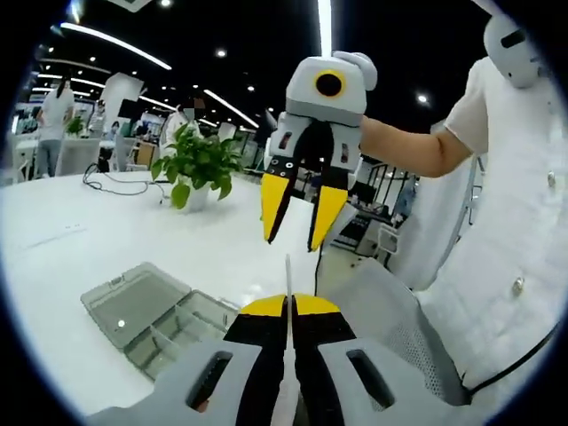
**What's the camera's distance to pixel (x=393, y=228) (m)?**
It's 2.456 m away.

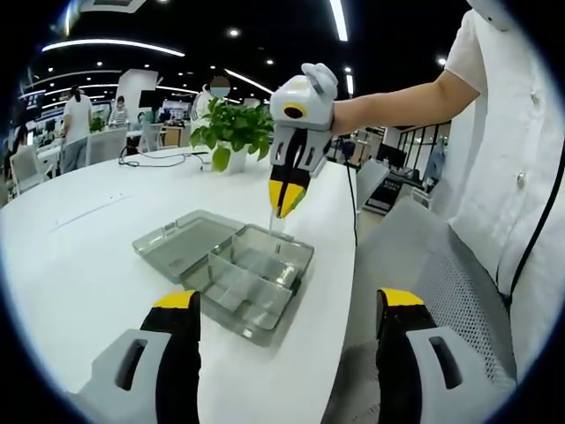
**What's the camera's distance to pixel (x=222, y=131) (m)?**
It's 0.617 m away.

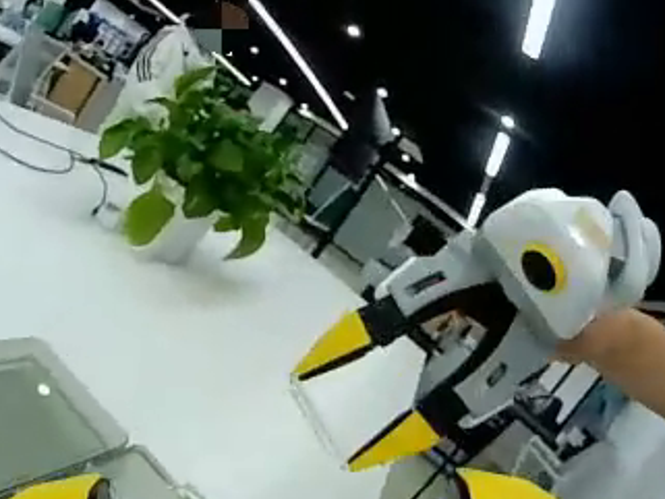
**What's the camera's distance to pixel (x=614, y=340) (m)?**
It's 0.257 m away.

